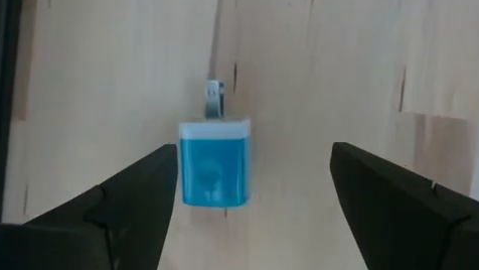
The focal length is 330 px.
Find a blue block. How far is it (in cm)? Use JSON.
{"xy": [214, 139], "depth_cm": 12.6}
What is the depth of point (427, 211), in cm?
6.3
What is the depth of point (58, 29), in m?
0.157
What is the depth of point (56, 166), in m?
0.161
